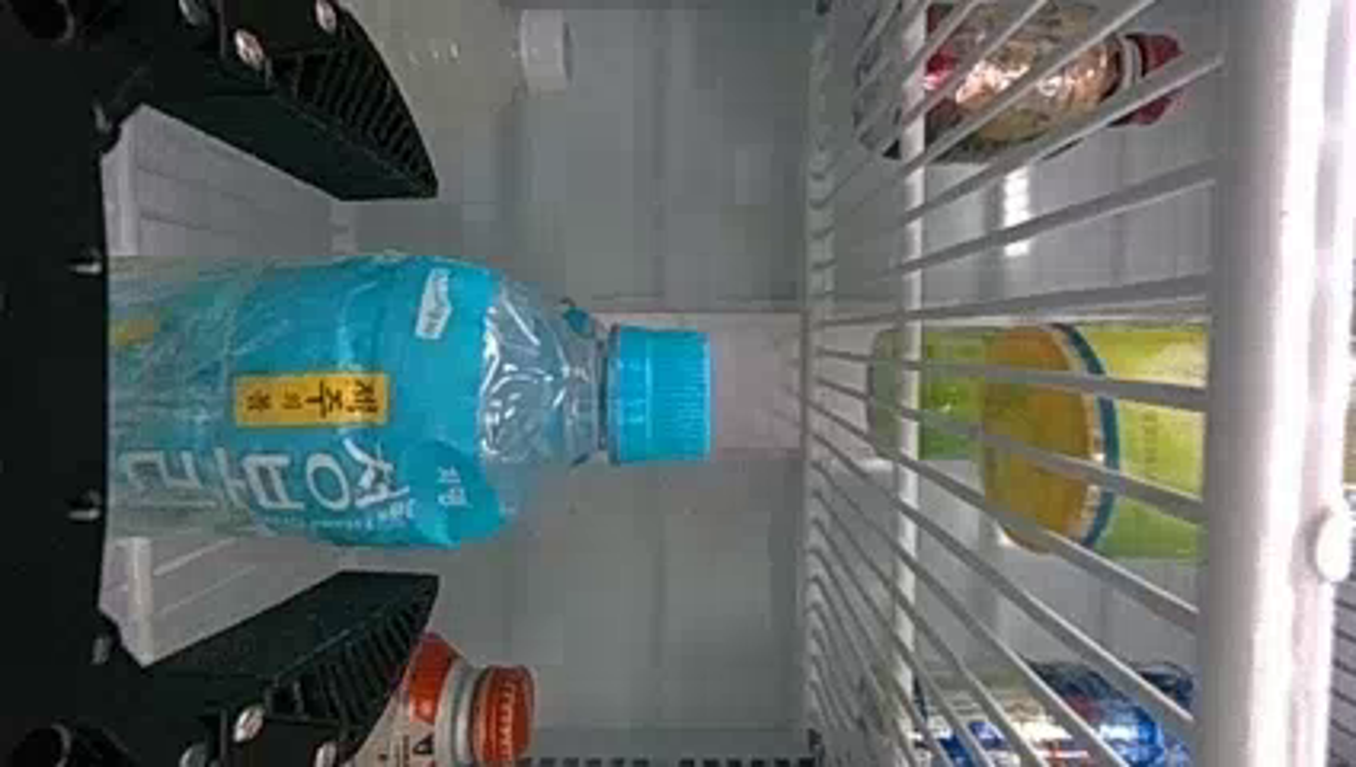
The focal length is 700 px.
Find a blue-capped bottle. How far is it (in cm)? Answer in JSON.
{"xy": [423, 385], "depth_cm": 13.3}
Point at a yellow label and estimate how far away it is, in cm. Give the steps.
Pixel: (311, 397)
Opposite edges: (238, 399), (388, 399)
Size in the image = 388 − 238 = 150 px
Physical size ≈ 2.9 cm
Depth = focal length × physical size / size in the image = 700 × 2.9 / 150 = 13.5 cm
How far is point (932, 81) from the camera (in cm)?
27.6
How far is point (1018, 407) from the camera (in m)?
0.17
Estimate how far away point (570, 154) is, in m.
0.42
